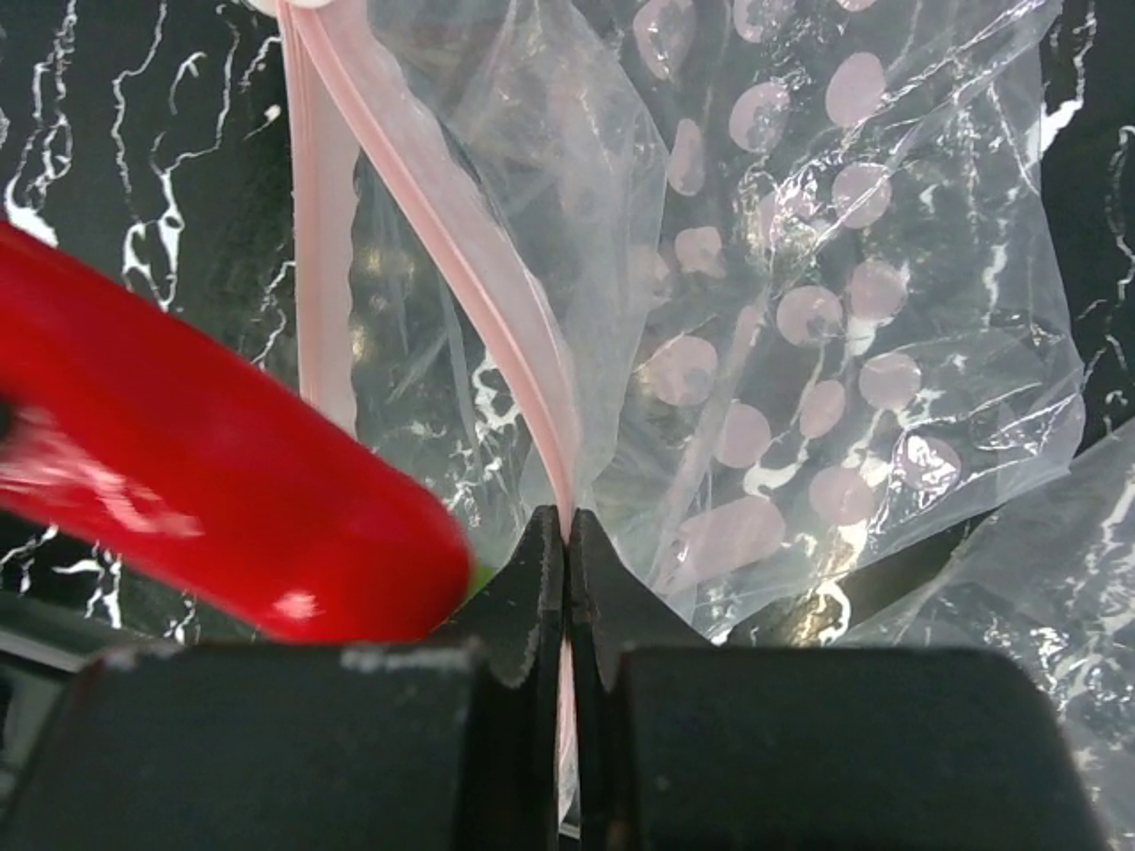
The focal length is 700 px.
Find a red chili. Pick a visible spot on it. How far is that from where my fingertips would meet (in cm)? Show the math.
Where the fingertips would meet: at (566, 523), depth ≈ 14.9 cm
Red chili: at (151, 444), depth ≈ 9.2 cm
Forward = object depth - fingertip depth = 9.2 - 14.9 = -5.7 cm
Right of the fingertips ≈ -5.5 cm
Down from the fingertips ≈ -1.8 cm
Total distance = √(forward² + right² + down²) = √((-5.7)² + (-5.5)² + (-1.8)²) = 8.1 cm
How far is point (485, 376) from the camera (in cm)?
31.1
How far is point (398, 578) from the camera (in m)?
0.12
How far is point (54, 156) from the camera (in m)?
0.30
